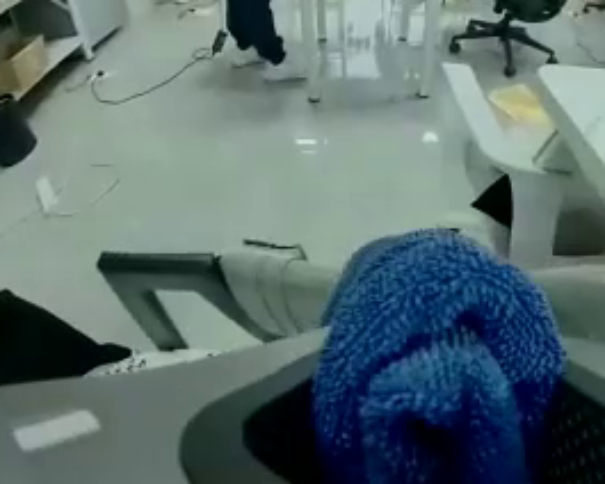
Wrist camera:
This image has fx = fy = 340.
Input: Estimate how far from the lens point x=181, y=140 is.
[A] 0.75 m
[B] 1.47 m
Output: B
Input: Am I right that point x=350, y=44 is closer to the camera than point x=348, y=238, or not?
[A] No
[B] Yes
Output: A
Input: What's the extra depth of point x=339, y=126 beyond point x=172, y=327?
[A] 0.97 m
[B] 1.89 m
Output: A
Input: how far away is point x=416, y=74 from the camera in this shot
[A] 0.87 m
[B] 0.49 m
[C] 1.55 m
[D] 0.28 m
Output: C
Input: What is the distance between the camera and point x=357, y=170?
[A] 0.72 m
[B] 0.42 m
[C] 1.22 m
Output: C
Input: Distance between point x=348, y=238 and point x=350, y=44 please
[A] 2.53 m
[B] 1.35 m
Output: B
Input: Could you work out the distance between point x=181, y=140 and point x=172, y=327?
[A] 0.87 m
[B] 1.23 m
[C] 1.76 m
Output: B
